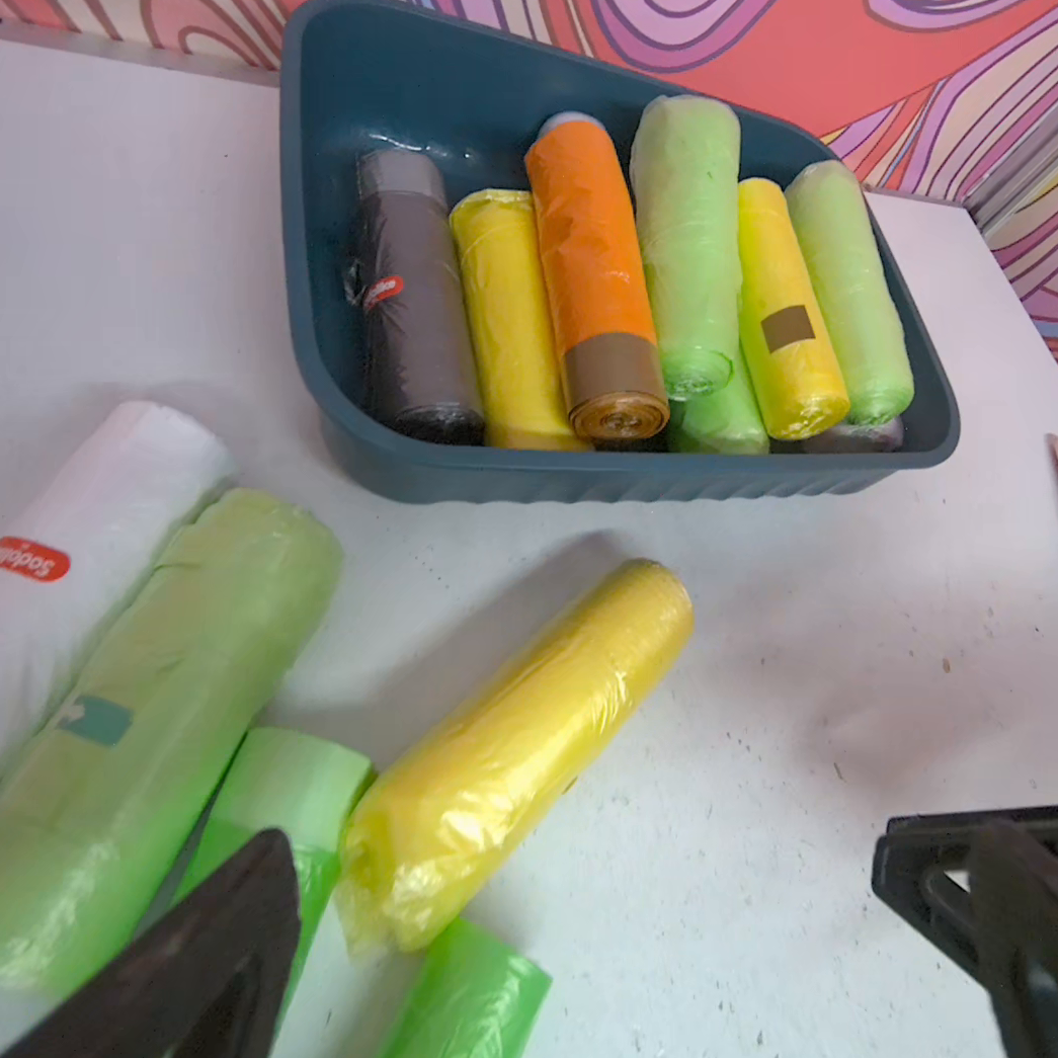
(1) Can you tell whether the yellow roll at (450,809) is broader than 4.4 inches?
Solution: No
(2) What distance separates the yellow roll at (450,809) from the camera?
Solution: 8.4 inches
